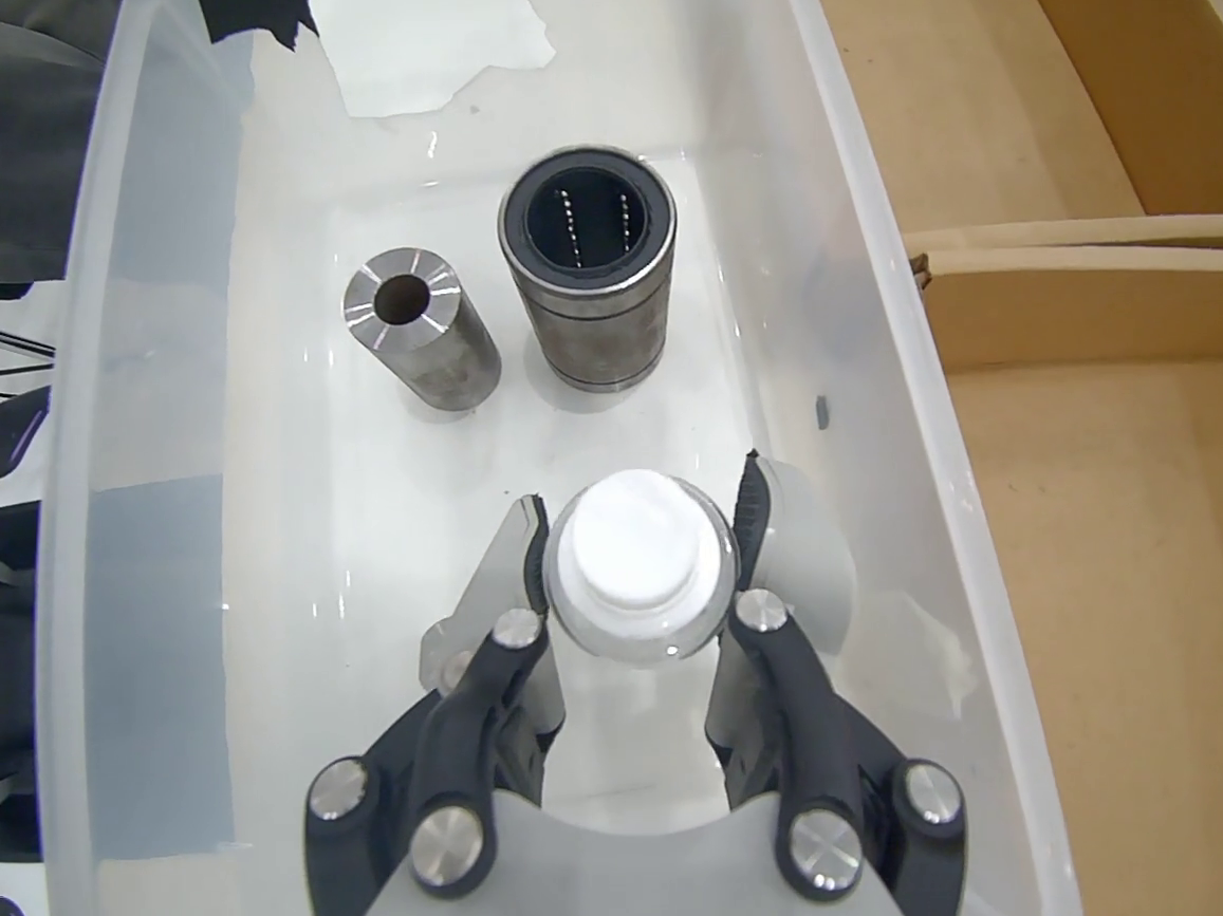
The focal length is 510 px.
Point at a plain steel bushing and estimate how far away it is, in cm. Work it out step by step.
Position in the image: (421, 325)
Endpoints: (388, 368), (463, 293)
Size in the image = √((463 - 388)² + (368 - 293)²) = 106 px
Real size ≈ 3.4 cm
Depth = focal length × real size / size in the image = 510 × 3.4 / 106 = 16.4 cm
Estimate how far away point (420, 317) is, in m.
0.16
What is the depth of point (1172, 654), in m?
0.18
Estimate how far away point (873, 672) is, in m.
0.14
